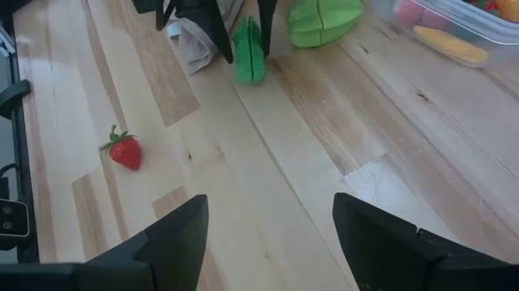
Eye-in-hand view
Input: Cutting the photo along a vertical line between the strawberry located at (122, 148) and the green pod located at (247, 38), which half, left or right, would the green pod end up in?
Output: Right
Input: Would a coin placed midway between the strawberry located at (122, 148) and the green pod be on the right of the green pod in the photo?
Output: No
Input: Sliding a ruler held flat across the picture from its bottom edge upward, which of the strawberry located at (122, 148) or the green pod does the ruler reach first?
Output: The strawberry
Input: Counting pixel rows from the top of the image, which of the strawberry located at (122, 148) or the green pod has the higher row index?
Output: The strawberry
